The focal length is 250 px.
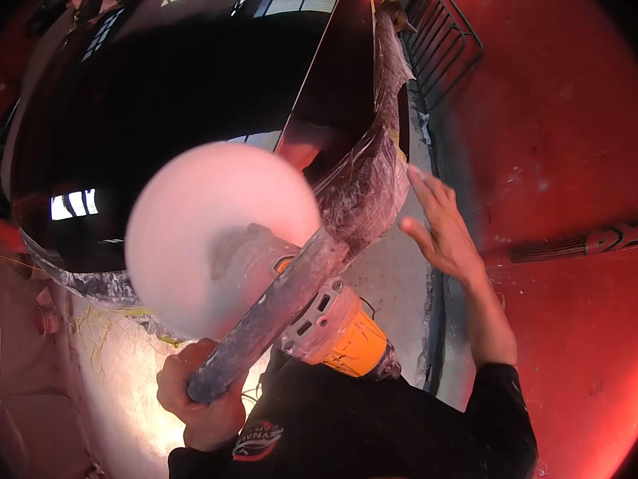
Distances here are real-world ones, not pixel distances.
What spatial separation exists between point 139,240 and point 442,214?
36.3 cm

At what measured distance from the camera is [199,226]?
0.231 m

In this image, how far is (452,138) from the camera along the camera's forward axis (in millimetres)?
1746

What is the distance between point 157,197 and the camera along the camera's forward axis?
0.680 ft

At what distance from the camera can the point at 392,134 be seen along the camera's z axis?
50.1 centimetres

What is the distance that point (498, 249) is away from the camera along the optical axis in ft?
3.809

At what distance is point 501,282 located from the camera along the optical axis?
1139mm

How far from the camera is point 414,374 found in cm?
140.8

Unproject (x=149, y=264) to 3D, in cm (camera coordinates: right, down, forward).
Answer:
(-18.1, 2.5, 21.6)

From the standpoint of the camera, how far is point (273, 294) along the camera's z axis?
12.6 cm

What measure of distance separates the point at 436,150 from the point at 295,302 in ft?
7.894

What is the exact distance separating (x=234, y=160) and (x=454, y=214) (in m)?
0.288

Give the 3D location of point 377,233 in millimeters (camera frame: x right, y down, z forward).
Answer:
(154, -17, 633)

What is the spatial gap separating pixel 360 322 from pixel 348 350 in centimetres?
3.2

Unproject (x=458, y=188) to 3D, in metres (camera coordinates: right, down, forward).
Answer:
(1.118, -0.416, 1.724)

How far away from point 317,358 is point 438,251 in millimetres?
203

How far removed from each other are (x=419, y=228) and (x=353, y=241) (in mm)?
287

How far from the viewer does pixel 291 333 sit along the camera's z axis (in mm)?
194
